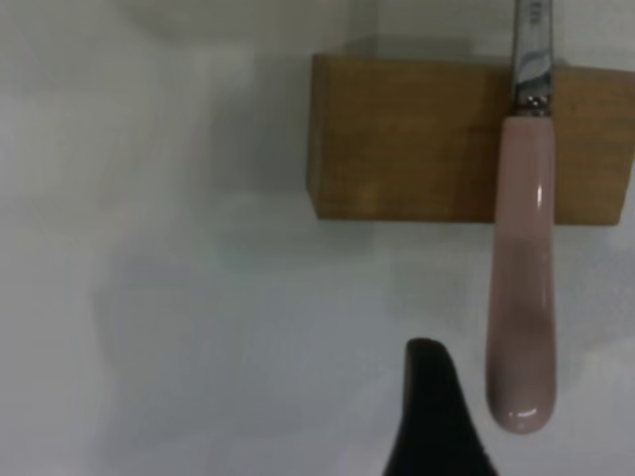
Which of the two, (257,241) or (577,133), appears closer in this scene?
(577,133)

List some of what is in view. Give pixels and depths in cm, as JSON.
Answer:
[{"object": "pink spoon", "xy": [523, 278], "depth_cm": 11.5}]

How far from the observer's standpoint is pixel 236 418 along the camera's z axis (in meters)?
0.171

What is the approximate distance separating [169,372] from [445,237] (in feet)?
0.270

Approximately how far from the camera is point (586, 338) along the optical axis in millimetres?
175

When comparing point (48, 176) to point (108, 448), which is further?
point (108, 448)

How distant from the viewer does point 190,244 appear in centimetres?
15.3

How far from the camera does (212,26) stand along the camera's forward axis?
0.137m

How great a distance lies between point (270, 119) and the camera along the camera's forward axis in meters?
0.145

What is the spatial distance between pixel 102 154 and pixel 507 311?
0.097 m

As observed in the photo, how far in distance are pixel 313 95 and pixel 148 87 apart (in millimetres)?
38

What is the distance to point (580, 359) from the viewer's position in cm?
17.7

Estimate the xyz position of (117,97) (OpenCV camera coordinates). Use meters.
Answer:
(-0.047, -0.034, 0.140)

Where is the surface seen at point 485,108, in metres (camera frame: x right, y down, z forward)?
(0.033, -0.028, 0.126)

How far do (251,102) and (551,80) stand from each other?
0.216 feet

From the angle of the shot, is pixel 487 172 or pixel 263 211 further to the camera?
pixel 263 211

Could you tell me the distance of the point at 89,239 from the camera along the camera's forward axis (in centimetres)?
15.0

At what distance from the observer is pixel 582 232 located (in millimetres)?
164
